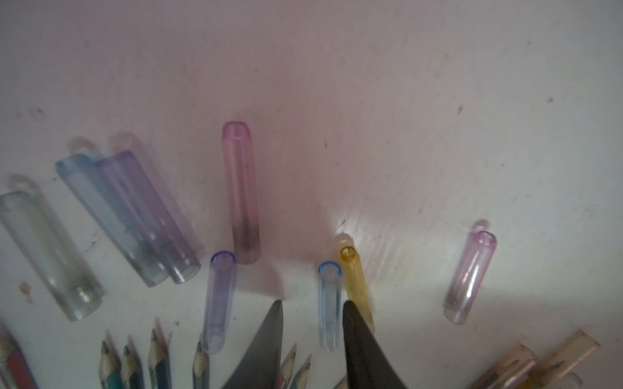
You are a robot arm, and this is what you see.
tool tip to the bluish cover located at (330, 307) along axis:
1.0 cm.
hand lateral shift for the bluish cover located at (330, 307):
Right 0.9 cm.
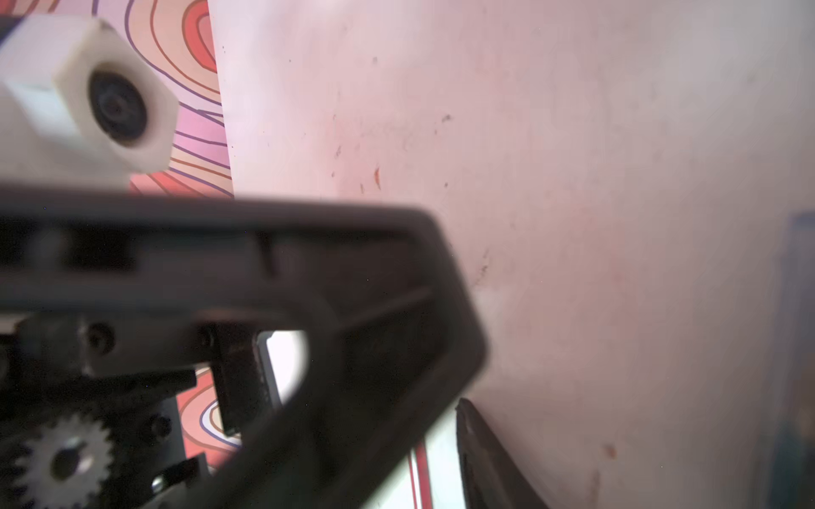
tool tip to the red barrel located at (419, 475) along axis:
0.8 cm.
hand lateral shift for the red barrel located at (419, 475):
Right 1.0 cm.
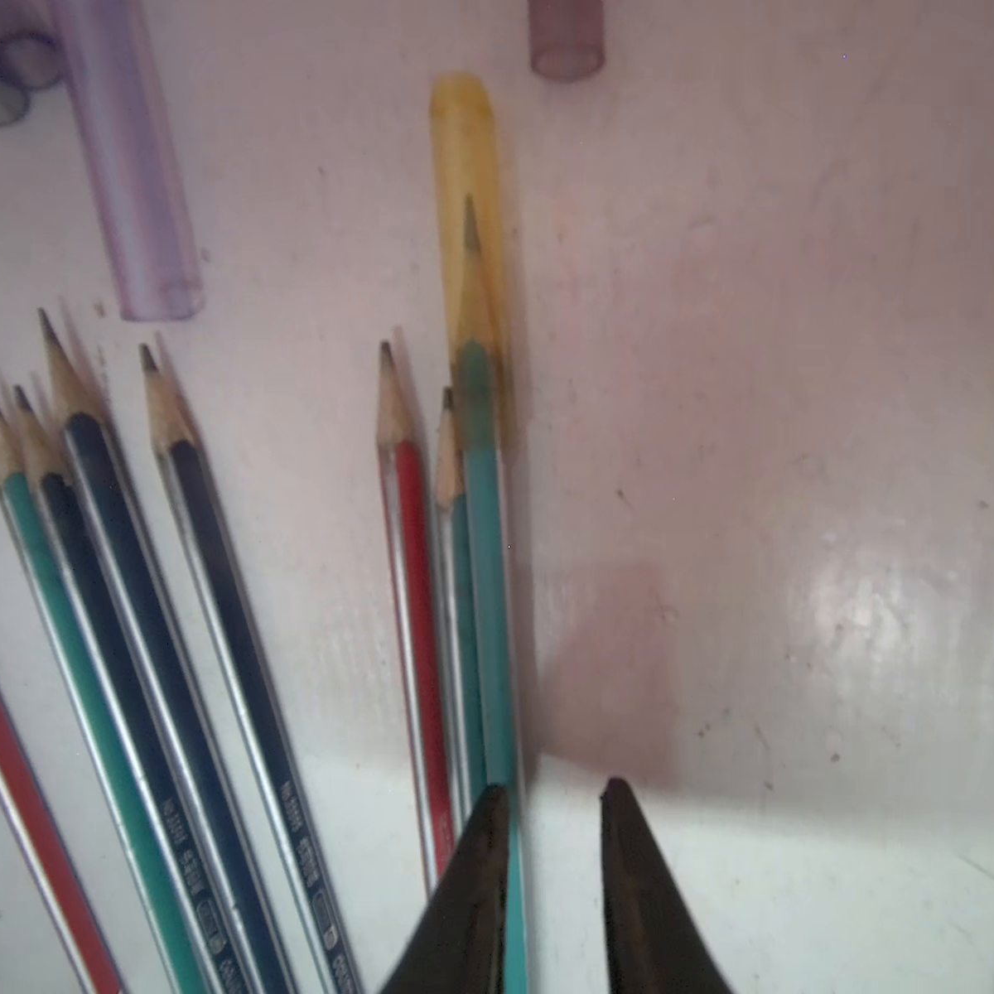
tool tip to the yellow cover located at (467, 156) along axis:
3.4 cm.
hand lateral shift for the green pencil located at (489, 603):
Left 1.4 cm.
